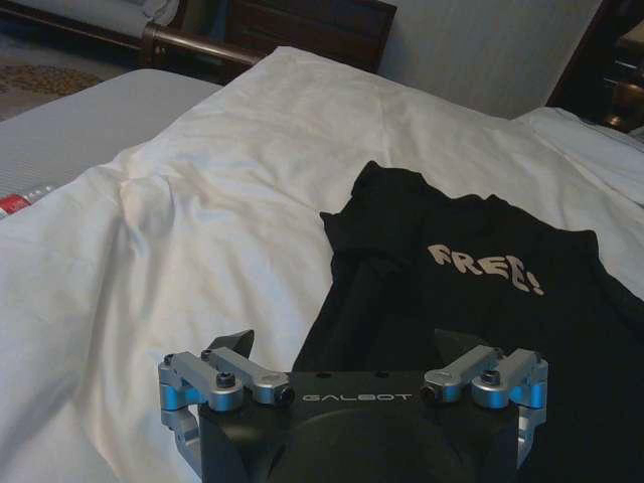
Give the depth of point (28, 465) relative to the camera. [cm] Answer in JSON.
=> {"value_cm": 20.9}
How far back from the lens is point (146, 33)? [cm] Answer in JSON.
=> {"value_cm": 153.7}
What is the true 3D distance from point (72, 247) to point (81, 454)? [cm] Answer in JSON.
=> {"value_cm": 19.0}
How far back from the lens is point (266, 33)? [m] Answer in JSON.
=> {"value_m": 2.835}
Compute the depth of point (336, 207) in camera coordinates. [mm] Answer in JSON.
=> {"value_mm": 557}
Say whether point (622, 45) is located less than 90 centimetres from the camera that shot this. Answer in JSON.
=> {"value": false}
